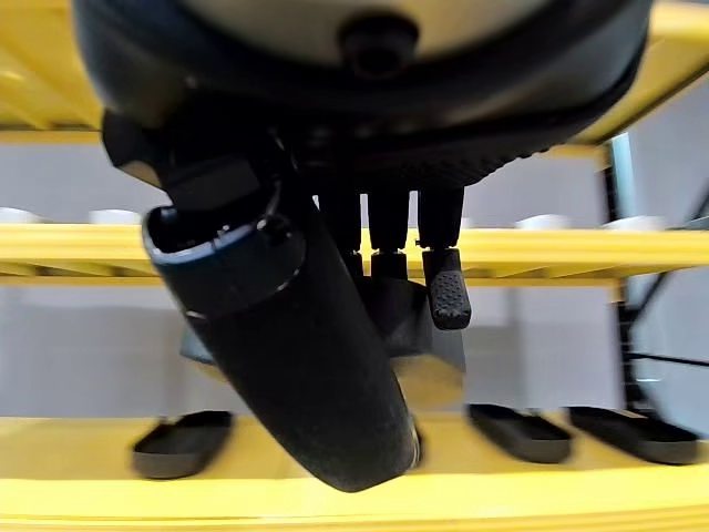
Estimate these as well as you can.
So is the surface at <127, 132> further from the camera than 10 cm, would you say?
No

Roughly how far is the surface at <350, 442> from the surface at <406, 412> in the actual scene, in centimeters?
1.9 cm

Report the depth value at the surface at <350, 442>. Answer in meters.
0.080 m

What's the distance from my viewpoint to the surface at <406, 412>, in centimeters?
9.1 cm

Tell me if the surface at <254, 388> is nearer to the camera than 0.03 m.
No

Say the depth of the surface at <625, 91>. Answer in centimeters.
6.2 cm

